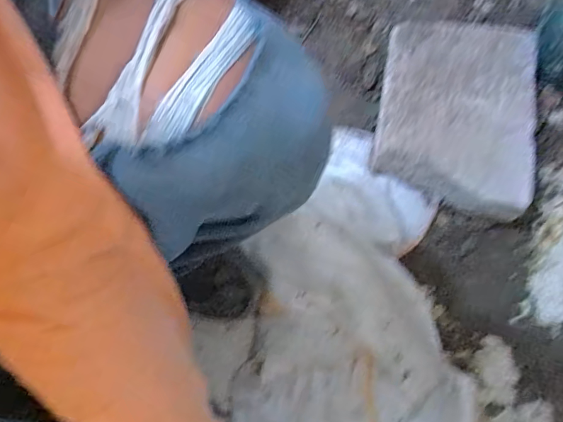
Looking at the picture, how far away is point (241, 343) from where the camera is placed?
57.5 cm

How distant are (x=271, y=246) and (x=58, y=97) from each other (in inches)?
16.22

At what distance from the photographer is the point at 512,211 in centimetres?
56.7

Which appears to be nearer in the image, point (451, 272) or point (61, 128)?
point (61, 128)

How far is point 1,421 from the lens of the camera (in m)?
0.29

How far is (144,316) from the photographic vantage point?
0.23m

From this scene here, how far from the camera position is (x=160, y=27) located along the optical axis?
168mm

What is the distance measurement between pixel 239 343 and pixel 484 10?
2.174 ft

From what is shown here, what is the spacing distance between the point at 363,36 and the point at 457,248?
0.37 m

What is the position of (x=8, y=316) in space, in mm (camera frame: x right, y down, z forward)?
(-127, 49, 206)

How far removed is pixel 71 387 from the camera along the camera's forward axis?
23.0 cm

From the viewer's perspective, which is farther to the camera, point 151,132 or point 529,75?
point 529,75

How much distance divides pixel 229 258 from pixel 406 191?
10.45 inches

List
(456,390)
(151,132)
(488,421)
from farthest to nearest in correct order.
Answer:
1. (488,421)
2. (456,390)
3. (151,132)

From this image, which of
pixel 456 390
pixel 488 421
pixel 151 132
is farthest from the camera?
pixel 488 421

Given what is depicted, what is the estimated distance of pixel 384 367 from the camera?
1.850 feet

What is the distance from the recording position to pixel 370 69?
69.9cm

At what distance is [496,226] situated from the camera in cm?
63.1

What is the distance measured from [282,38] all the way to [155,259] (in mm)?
124

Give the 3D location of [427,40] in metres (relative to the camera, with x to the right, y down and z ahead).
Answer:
(0.211, -0.248, 0.645)

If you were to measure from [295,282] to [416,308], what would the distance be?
0.15 meters

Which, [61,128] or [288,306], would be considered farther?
[288,306]

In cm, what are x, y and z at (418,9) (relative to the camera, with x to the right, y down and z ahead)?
(22.5, -33.0, 72.9)
